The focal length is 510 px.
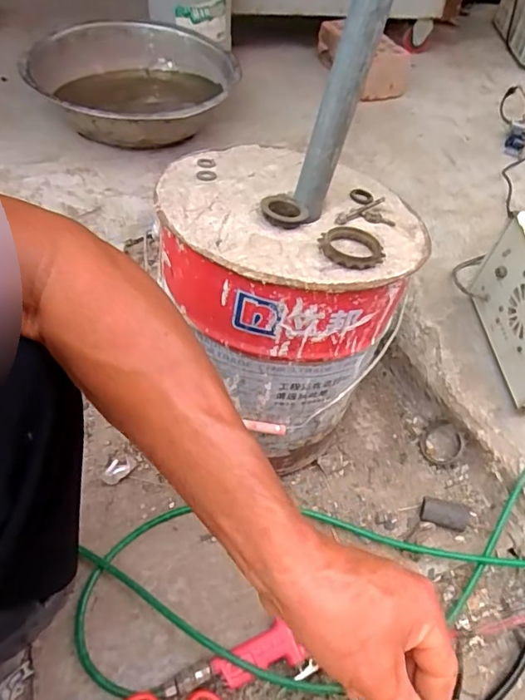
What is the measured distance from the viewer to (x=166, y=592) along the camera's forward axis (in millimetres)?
589

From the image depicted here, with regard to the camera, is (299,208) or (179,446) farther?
(299,208)

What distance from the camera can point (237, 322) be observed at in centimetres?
49.4

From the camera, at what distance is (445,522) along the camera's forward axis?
0.64 m

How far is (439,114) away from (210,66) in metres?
0.48

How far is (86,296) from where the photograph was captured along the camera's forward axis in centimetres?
28.5

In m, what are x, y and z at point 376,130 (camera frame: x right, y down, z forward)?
(0.224, -0.431, 1.004)

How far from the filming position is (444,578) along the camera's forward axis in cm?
61.5

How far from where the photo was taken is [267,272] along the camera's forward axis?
44.8 centimetres

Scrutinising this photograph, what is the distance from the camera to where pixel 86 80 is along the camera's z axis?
988 mm

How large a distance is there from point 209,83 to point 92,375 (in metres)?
0.89

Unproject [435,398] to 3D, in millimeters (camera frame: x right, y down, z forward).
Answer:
(253, 71, 748)

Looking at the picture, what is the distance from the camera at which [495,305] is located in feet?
2.37

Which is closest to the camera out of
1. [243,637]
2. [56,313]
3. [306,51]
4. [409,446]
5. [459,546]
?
[56,313]

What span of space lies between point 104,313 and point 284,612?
19.1 cm

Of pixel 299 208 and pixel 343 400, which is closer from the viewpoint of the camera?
pixel 299 208

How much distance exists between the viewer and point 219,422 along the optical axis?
0.30 m

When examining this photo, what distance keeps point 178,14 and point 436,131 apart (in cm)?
54.8

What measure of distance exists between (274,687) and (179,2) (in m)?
1.11

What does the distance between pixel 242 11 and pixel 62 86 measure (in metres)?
0.43

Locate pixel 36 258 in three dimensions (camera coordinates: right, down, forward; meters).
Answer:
(-0.127, -0.051, 0.288)

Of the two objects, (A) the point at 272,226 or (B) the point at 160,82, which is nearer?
(A) the point at 272,226

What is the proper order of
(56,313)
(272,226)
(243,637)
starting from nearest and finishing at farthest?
(56,313) < (272,226) < (243,637)
